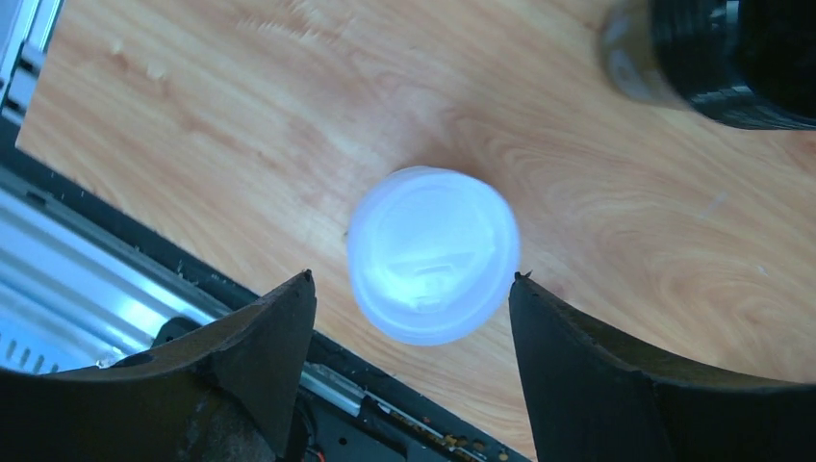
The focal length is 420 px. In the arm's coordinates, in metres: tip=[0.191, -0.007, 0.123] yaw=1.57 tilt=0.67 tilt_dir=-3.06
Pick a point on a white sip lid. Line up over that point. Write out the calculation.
White sip lid: pixel (434, 250)
Spot straight below the gripper: (420, 237)
Gap right in the image ≈ 0.007 m
Gap up in the image ≈ -0.007 m
Image right, in the arm's axes = (cos(yaw), sin(yaw)) = (cos(1.57), sin(1.57)) = (0.001, 1.000)
Image up, in the arm's axes = (-sin(yaw), cos(yaw)) = (-1.000, 0.001)
Move = gap right · image right + gap up · image up = 0.007 · (0.001, 1.000) + (-0.007) · (-1.000, 0.001) = (0.007, 0.007) m
Goal = tip + move = (0.191, -0.007) + (0.007, 0.007) = (0.198, 0.000) m
Length of the move = √(0.007² + 0.007²) = 0.010 m
Already lined up (within 0.02 m)? 0.010 < 0.02, so yes
